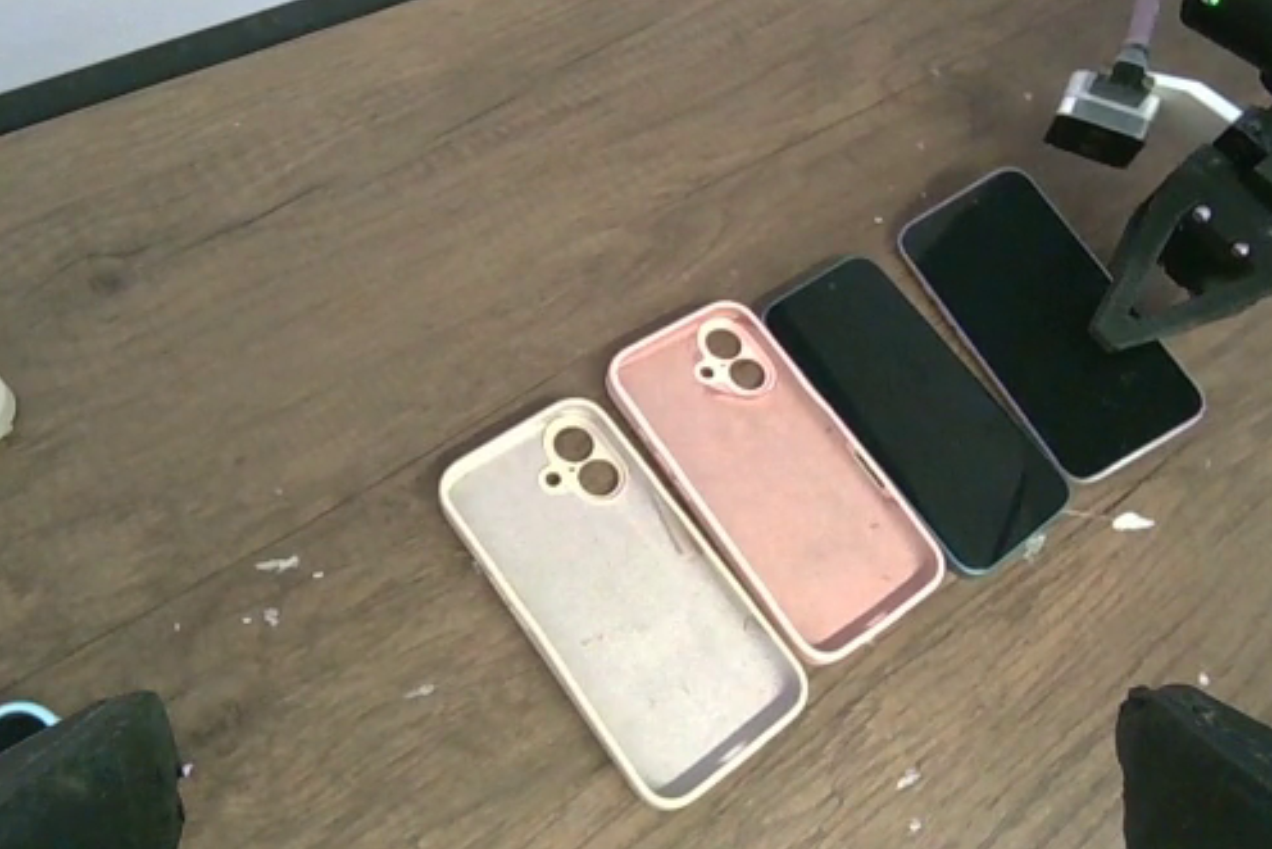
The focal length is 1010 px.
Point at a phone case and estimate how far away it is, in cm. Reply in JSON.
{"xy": [647, 632], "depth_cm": 37.8}
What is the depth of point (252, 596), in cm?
36.2
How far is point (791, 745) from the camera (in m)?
0.371
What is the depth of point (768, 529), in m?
0.405
